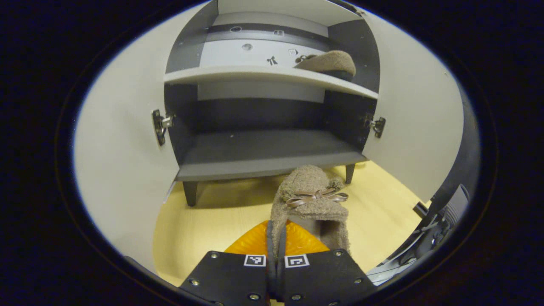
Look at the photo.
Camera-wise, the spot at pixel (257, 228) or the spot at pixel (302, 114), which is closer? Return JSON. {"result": "spot at pixel (257, 228)"}
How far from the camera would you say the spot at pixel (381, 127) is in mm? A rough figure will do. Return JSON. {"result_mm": 256}
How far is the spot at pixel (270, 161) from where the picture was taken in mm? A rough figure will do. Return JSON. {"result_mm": 266}
